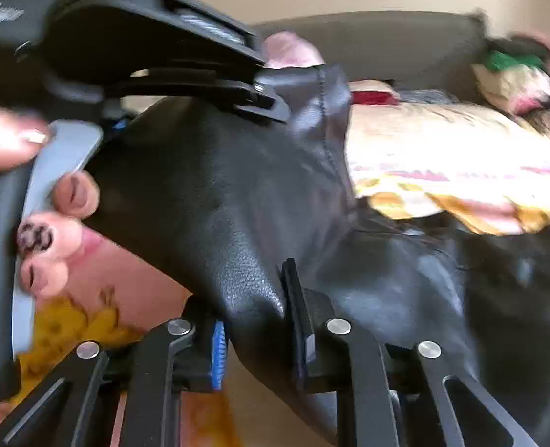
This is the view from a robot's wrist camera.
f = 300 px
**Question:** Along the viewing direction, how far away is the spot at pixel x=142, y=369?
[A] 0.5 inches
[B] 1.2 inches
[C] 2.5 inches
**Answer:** [C]

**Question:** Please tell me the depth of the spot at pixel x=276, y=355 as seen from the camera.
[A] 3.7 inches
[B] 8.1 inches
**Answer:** [A]

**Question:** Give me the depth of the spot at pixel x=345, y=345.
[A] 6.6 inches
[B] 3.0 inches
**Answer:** [B]

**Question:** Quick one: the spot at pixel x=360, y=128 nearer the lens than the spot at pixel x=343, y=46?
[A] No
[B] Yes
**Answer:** [B]

